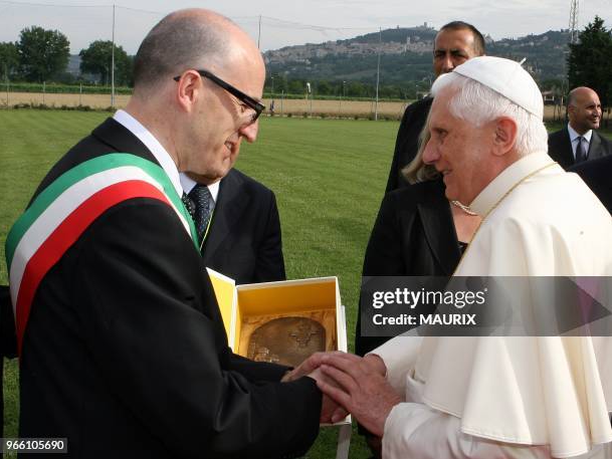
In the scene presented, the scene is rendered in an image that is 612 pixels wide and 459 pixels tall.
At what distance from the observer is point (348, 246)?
11.9 meters

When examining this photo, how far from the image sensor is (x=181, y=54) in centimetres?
237

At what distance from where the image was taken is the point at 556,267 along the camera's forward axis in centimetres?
239

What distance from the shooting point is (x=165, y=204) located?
2.09 m

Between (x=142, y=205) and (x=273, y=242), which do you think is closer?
(x=142, y=205)

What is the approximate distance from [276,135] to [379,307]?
111 ft

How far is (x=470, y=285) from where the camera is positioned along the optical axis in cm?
251

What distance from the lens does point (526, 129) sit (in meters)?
2.66

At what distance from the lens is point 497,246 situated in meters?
2.41

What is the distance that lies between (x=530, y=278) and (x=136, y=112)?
1.39 m

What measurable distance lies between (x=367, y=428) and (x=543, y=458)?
2.35 feet

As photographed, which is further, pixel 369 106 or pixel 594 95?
pixel 369 106

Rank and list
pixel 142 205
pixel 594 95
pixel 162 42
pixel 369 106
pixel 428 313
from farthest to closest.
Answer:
pixel 369 106
pixel 594 95
pixel 428 313
pixel 162 42
pixel 142 205

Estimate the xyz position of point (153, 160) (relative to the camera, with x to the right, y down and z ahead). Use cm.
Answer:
(-48, -22, 229)

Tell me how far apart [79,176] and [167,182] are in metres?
0.26

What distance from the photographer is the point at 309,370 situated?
297 cm

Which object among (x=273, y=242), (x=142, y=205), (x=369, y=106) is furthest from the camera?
(x=369, y=106)

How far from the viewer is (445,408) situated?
2.37 metres

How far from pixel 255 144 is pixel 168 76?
28.1 meters

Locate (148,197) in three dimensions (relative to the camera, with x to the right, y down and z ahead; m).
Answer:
(-0.45, -0.09, 2.07)

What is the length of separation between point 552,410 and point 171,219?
130 cm

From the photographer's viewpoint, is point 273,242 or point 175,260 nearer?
point 175,260

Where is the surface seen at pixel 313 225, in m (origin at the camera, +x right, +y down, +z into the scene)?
(0.13, -0.08, 13.66)
